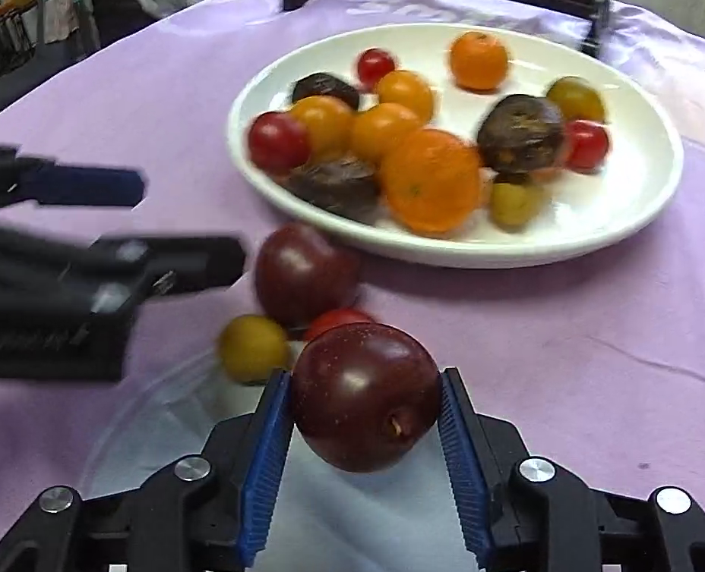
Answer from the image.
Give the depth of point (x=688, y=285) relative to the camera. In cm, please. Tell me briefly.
The distance from the camera to point (x=688, y=285) is 18.6 cm.
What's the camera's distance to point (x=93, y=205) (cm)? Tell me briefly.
In camera coordinates, point (x=93, y=205) has a depth of 17.9 cm.
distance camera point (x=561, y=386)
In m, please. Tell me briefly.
Point (x=561, y=386) is at a depth of 0.163 m.
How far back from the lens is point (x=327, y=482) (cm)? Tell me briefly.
The range from the camera to point (x=327, y=482) is 14.9 cm.
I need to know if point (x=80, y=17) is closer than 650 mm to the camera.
No
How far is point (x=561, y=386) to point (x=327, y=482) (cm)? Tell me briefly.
A string stretched from point (x=561, y=386) to point (x=327, y=482) would measure 9.3 cm.
